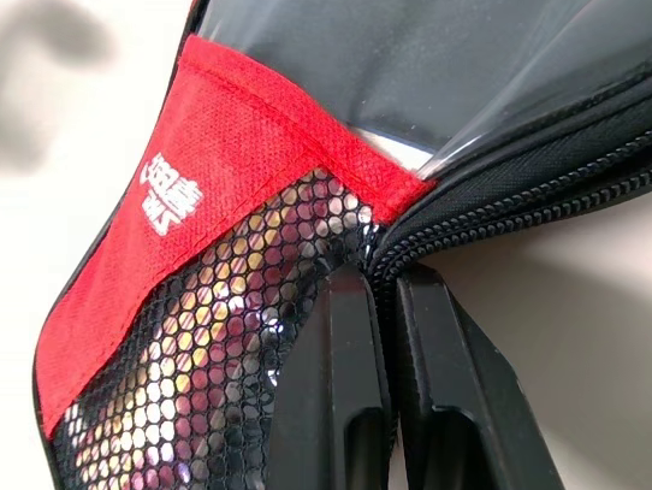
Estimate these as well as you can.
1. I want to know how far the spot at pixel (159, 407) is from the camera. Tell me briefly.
Depth: 11.5 cm.
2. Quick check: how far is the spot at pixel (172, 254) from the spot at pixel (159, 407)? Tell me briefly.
Close to 3.7 cm.
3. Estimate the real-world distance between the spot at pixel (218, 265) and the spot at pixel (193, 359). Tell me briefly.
Looks like 2.3 cm.
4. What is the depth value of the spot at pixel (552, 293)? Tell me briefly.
Its depth is about 9.3 cm.
